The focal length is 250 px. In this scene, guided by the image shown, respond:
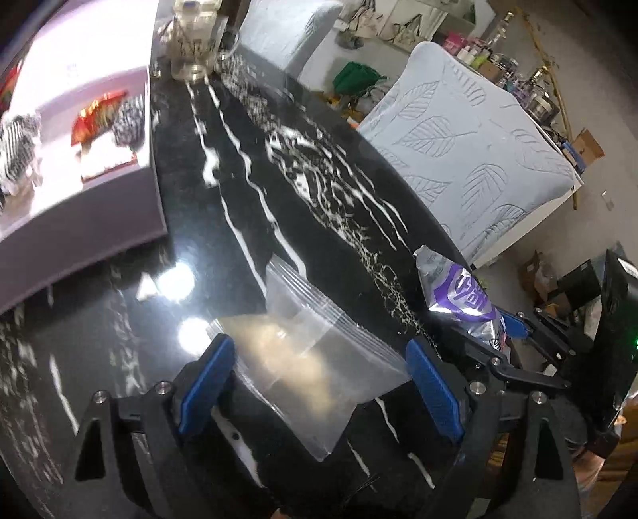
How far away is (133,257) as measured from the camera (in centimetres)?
12.5

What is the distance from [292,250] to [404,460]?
0.545ft

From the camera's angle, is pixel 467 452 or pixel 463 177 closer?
pixel 467 452

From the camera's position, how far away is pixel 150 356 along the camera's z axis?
0.10 meters

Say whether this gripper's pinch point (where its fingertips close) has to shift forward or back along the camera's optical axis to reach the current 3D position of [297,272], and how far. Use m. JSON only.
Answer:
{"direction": "forward", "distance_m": 0.030}

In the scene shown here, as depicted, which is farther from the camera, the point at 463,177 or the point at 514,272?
the point at 514,272

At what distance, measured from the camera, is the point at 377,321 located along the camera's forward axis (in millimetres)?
163

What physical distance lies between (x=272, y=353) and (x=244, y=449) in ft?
0.19

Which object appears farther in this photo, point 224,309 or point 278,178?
point 278,178

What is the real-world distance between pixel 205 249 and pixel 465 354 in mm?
187

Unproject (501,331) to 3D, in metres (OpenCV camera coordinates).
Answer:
(0.137, 0.047, 0.141)

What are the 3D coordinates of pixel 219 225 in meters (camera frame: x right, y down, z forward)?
(-0.068, -0.031, 0.158)

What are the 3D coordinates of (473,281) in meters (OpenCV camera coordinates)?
(0.115, 0.009, 0.155)

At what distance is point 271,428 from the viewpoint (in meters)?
0.11

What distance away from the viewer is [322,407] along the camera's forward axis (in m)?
0.12

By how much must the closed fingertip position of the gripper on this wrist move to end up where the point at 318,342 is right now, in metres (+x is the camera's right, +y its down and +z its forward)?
(0.000, 0.009, 0.011)

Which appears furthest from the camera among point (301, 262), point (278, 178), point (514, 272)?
point (514, 272)

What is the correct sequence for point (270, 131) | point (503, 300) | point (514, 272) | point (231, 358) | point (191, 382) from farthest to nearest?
point (514, 272) > point (503, 300) > point (270, 131) > point (231, 358) > point (191, 382)

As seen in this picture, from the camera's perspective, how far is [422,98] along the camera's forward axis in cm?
40.1

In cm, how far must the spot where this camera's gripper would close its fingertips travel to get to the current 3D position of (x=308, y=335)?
1.3

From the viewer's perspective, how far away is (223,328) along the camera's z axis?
0.418 ft

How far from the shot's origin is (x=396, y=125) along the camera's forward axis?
0.45 meters

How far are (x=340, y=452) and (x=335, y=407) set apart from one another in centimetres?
2.9

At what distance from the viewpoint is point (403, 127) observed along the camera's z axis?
0.45 m

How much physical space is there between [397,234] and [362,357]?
120 millimetres

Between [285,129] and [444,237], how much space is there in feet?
0.71

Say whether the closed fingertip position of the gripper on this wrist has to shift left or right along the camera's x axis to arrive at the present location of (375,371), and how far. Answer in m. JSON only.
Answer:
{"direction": "right", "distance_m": 0.037}
